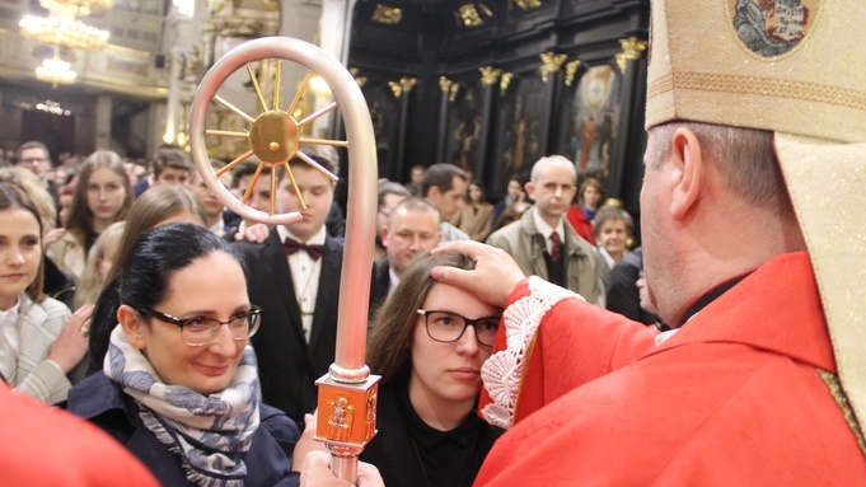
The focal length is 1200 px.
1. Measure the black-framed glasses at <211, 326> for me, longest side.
0.14 m
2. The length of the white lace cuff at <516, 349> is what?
0.18 m
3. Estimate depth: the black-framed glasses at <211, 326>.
1.41 m
